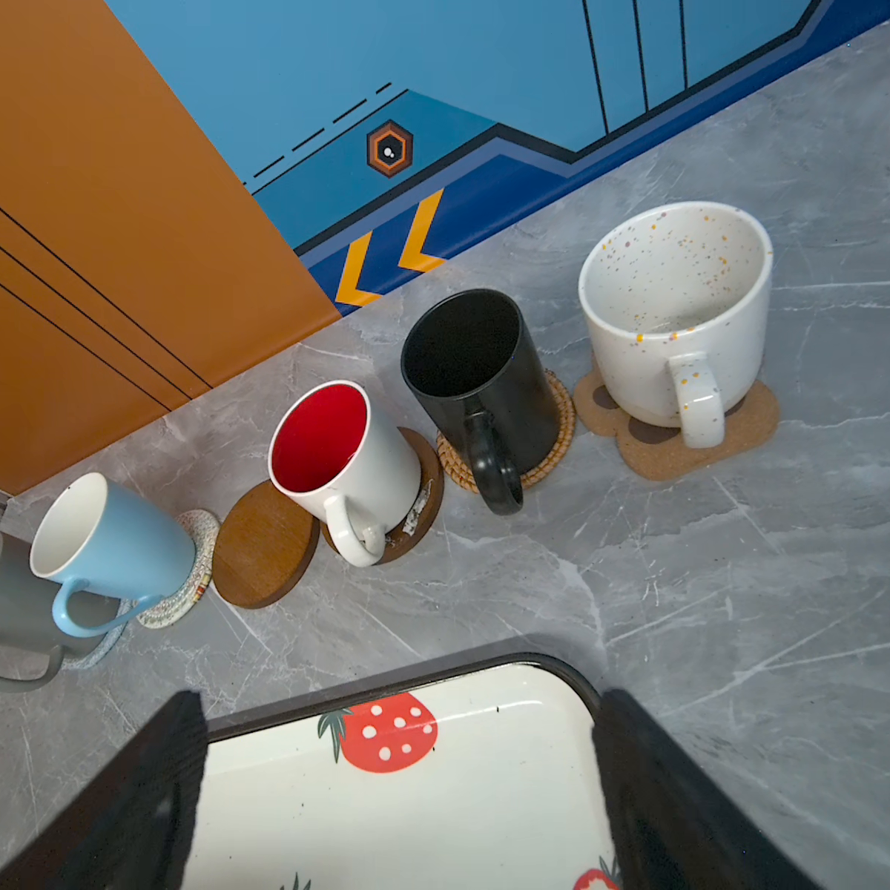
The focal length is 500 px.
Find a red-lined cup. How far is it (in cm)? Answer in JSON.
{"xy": [357, 458], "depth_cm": 31.1}
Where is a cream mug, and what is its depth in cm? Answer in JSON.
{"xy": [673, 285], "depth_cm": 31.6}
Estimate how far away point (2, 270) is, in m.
0.507
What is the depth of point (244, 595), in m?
0.410
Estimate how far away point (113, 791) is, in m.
0.069
